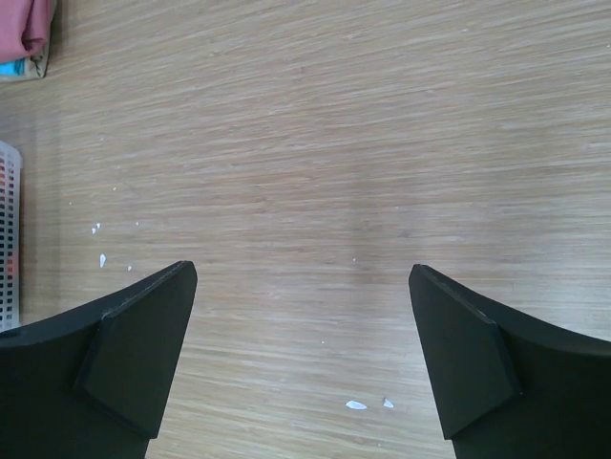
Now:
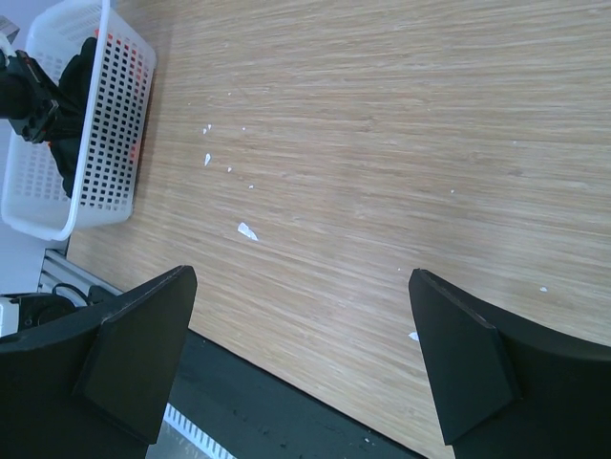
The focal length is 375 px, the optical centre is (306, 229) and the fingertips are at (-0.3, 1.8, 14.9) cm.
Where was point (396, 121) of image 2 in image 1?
[289, 200]
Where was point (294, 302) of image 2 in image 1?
[227, 396]
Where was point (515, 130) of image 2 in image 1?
[394, 197]
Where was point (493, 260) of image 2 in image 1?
[405, 318]
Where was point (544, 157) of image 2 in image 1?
[423, 218]
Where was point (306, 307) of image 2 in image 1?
[241, 398]
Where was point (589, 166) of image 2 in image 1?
[460, 221]
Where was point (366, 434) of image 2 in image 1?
out of view
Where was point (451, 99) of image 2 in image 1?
[334, 174]
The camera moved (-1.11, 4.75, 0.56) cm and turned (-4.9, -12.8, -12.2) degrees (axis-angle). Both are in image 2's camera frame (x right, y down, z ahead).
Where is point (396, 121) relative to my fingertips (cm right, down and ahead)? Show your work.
Match in image 1: (289, 200)
Lens distortion: small
Corrected for the turn = (289, 200) rotated by (4.9, 12.8, 12.2) degrees = (383, 173)
Shift in y = 173 - 121 = 52 px
Pixels from centre = 173 - 229 = -56 px
Depth = (focal length · move down - pixels from centre · move ahead) / shift = (375 · 4.75 - (-56) · 0.56) / 52 = (1781.25 - (-31.36)) / 52 = 1812.61 / 52 = 34.9 cm
Right of the camera = (x - centre x) · depth / focal length = (396 - 306) · 34.9 / 375 = 8.4 cm
Down from the camera = (y - centre y) · depth / focal length = (121 - 229) · 34.9 / 375 = -10.1 cm
From the fingertips = (right, down, depth) - fingertips = (8.4, -10.1, 34.9) - (-0.3, 1.8, 14.9) = (8.7, -11.9, 20.0) cm
Between the fingers? no
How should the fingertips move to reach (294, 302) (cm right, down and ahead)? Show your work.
Match in image 1: (227, 396)
Lens distortion: small
Corrected for the turn = (227, 396) rotated by (4.9, 12.8, 12.2) degrees = (284, 344)
Shift in y = 344 - 302 = 42 px
Pixels from centre = 344 - 229 = 115 px
Depth = (focal length · move down - pixels from centre · move ahead) / shift = (375 · 4.75 - 115 · 0.56) / 42 = (1781.25 - 64.4) / 42 = 1716.85 / 42 = 40.9 cm
Right of the camera = (x - centre x) · depth / focal length = (294 - 306) · 40.9 / 375 = -1.3 cm
Down from the camera = (y - centre y) · depth / focal length = (302 - 229) · 40.9 / 375 = 8.0 cm
From the fingertips = (right, down, depth) - fingertips = (-1.3, 8.0, 40.9) - (-0.3, 1.8, 14.9) = (-1.0, 6.2, 26.0) cm
Between the fingers? no
